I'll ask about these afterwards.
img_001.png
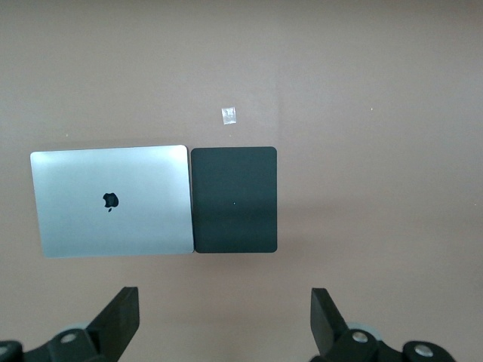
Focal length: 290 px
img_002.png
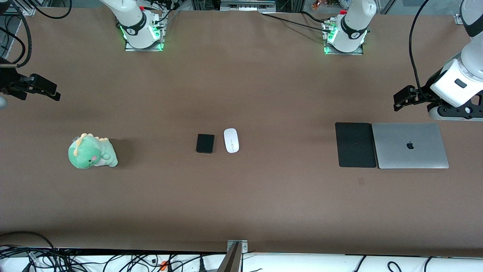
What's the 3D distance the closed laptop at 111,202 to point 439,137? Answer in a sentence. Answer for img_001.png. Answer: A straight line from the closed laptop at 111,202 to point 439,137 would be 63.4 cm long.
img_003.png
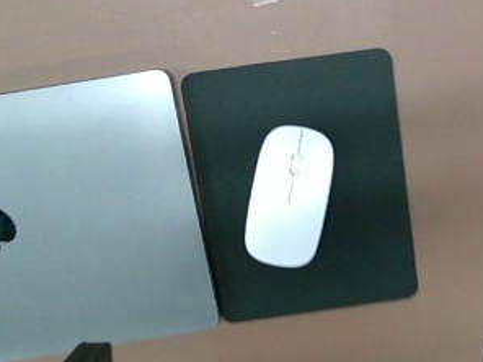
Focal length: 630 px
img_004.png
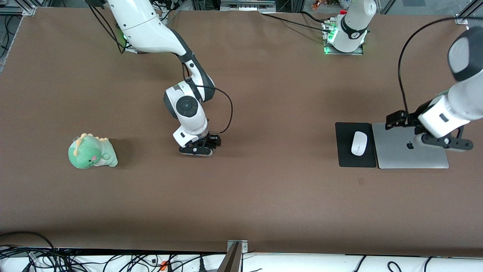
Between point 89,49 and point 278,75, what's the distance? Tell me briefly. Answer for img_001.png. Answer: The distance separating point 89,49 and point 278,75 is roughly 35.2 cm.
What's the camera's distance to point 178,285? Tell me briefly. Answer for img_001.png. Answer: Measured from the camera, point 178,285 is 59.1 cm away.
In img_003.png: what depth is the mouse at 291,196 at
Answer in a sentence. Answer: The distance between the lens and the mouse at 291,196 is 48.3 cm.
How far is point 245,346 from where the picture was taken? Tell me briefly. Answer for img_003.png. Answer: In camera coordinates, point 245,346 has a depth of 54.4 cm.
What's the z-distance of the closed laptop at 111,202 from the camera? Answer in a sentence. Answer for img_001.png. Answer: The camera depth at the closed laptop at 111,202 is 56.2 cm.
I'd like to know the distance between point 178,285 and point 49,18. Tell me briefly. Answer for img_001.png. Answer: Between point 178,285 and point 49,18, the distance is 55.9 cm.
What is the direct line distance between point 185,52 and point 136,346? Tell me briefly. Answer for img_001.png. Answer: As the crow flies, point 185,52 to point 136,346 is 60.0 cm.
